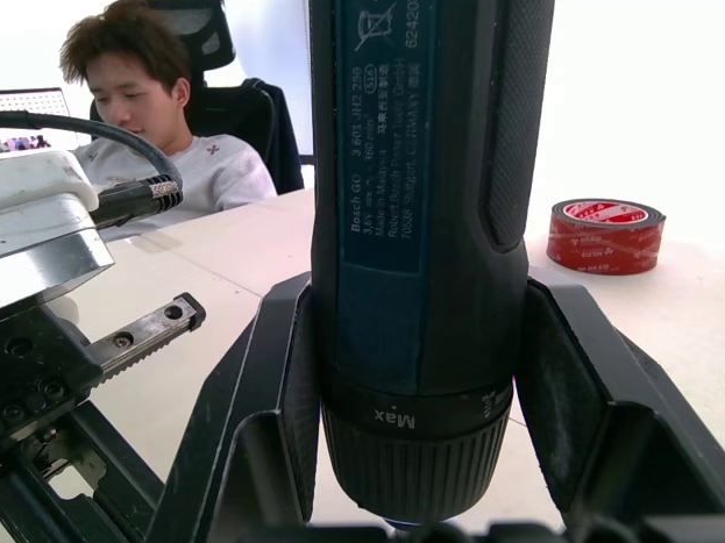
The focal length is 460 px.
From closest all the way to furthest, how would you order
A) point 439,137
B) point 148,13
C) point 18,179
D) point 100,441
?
point 439,137
point 18,179
point 100,441
point 148,13

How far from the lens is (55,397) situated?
0.377 ft

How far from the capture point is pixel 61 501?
4.55 inches

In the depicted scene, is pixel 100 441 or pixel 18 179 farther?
pixel 100 441

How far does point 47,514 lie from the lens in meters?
0.113

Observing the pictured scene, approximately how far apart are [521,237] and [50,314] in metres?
0.119

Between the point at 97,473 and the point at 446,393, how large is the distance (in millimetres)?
106

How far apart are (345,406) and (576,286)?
4.5 cm

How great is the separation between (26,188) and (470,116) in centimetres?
8.9

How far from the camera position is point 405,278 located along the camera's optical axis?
2.64 inches

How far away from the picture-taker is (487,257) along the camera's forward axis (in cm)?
6.7

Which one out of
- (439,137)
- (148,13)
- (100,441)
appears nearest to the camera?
(439,137)

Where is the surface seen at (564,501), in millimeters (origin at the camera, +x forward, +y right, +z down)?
(68, 30, 34)

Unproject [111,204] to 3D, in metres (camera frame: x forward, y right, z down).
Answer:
(0.117, -0.066, -0.018)

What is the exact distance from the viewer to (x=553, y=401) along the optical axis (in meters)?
0.069

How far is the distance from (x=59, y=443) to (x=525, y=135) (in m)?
0.140

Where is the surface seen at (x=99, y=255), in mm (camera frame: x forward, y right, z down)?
(99, -58, -4)

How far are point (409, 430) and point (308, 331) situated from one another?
24 millimetres

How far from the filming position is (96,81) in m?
0.856

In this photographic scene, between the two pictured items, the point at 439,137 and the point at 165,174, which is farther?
the point at 165,174

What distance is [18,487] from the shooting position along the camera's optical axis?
11.3cm

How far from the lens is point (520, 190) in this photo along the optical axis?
67 millimetres

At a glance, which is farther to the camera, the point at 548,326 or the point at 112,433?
the point at 112,433
